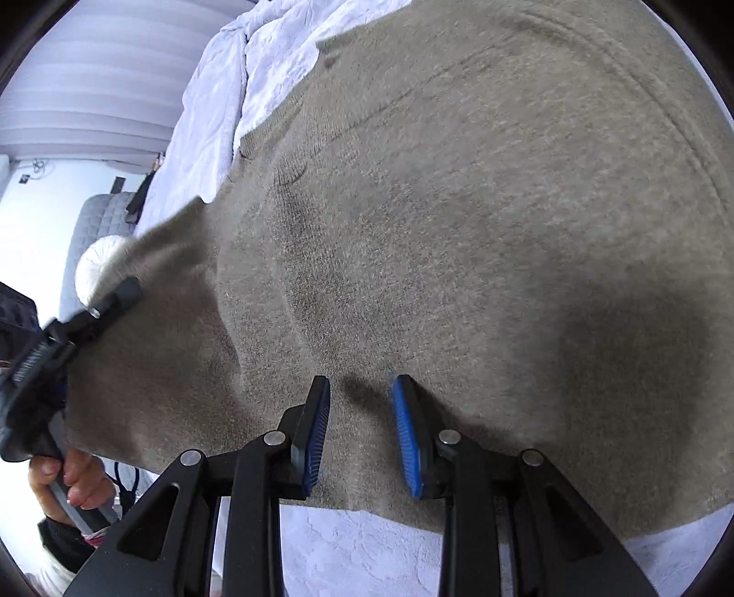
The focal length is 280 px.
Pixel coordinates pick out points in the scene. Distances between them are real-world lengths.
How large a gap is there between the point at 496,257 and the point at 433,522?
10.8 cm

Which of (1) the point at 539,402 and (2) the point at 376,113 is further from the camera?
(2) the point at 376,113

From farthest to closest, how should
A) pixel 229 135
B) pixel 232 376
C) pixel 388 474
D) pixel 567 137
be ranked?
pixel 229 135
pixel 232 376
pixel 388 474
pixel 567 137

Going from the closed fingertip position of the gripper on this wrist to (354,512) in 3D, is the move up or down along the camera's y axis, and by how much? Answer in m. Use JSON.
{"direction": "down", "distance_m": 0.067}

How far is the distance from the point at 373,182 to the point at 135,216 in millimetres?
1616

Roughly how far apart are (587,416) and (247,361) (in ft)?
0.576

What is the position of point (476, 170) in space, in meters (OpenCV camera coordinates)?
(0.041, -0.051, 0.085)

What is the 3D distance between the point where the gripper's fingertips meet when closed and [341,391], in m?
0.011

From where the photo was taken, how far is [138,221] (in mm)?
1102

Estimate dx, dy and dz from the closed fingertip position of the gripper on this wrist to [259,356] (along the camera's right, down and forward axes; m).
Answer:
(-0.061, -0.012, 0.033)

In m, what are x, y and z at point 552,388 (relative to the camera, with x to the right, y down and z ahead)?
(0.059, 0.022, 0.071)

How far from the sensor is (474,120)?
0.082 meters

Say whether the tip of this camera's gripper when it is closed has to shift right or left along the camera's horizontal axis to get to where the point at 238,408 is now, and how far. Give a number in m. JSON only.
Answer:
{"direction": "left", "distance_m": 0.079}

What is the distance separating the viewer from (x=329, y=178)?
0.430 ft

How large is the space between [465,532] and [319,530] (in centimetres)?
14.6

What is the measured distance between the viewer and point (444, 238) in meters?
0.096

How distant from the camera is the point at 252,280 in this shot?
6.91 inches

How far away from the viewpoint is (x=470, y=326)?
89mm

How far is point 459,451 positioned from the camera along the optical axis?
65 millimetres

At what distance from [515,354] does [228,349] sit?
0.177m

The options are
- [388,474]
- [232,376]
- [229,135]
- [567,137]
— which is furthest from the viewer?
[229,135]

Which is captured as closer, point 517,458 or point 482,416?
point 517,458

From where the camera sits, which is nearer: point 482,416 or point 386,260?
point 482,416

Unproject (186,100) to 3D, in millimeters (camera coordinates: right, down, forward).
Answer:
(-744, -919, 776)

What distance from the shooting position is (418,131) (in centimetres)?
9.8

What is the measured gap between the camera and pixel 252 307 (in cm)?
17.2

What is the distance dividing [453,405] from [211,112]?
0.586 meters
